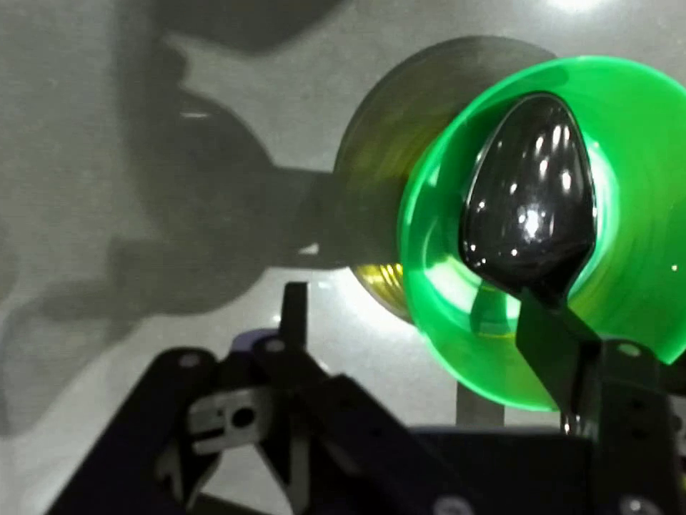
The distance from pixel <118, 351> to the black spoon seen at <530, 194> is 16.5 centimeters.
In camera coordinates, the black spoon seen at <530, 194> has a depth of 17.5 centimeters.
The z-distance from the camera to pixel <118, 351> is 20.7 centimeters.
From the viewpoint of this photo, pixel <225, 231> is 20.4 centimeters away.
